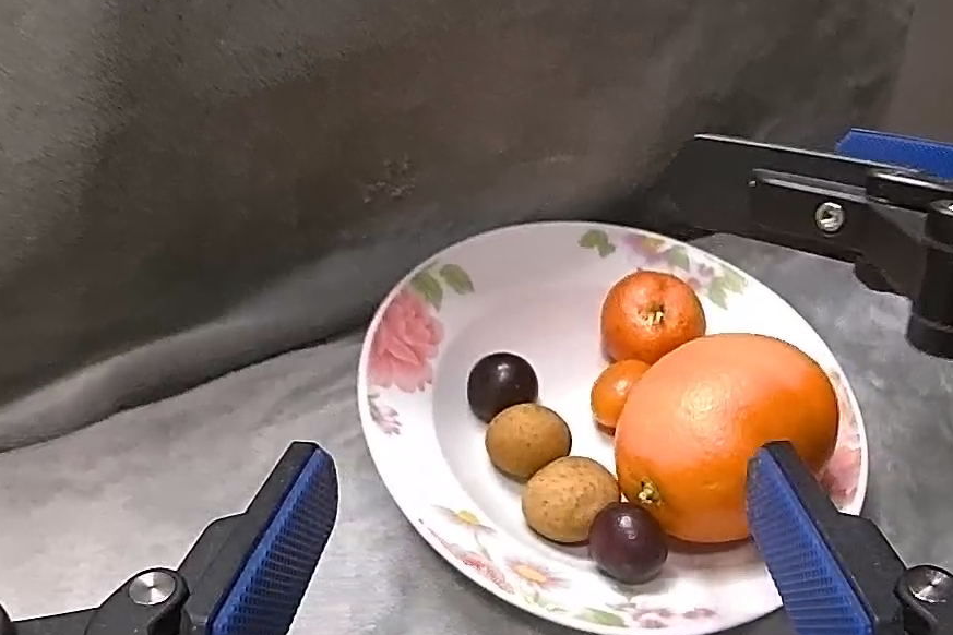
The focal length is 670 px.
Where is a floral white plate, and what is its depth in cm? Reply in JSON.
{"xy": [527, 289], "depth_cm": 27.1}
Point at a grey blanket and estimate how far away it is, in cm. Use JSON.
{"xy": [66, 111], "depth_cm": 14.5}
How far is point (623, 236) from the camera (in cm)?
28.9
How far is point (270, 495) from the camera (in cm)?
9.7
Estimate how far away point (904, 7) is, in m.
0.336
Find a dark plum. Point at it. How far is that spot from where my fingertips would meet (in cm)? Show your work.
Where the fingertips would meet: pixel (540, 447), depth: about 13.1 cm
Dark plum: pixel (502, 383), depth: about 22.6 cm
Ahead = object depth - fingertip depth = 22.6 - 13.1 = 9.5 cm
Right of the fingertips: about -1.3 cm
Down from the fingertips: about 0.3 cm
Total distance = sqrt(ahead^2 + right^2 + down^2) = sqrt(9.5^2 + (-1.3)^2 + 0.3^2) = 9.6 cm
